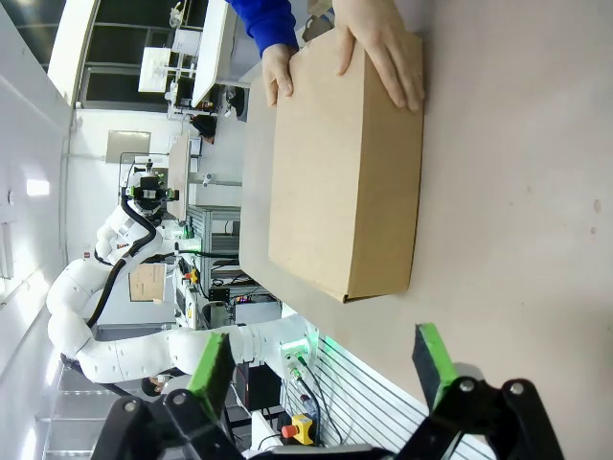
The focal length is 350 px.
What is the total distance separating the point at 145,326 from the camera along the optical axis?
5.171m

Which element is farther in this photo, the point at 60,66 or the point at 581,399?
the point at 60,66

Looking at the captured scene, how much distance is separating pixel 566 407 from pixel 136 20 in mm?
6406

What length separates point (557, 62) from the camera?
242 millimetres

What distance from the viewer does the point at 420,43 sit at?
1.295 feet

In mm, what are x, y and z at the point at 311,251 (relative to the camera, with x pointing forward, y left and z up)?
(468, -7, -16)

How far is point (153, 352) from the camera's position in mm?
764

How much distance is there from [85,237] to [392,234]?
17.936 feet

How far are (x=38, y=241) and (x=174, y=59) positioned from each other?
3023 mm

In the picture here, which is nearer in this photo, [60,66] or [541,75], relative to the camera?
[541,75]

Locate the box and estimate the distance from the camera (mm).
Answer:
(345, 172), 402 mm

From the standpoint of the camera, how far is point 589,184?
23.2 centimetres

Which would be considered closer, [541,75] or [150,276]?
[541,75]

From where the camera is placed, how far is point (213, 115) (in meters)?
4.215

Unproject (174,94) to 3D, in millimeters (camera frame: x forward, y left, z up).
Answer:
(3895, 1671, 1836)

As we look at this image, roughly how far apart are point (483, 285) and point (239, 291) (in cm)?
227.1

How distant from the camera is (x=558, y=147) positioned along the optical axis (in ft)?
0.843

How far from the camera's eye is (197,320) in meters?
2.299
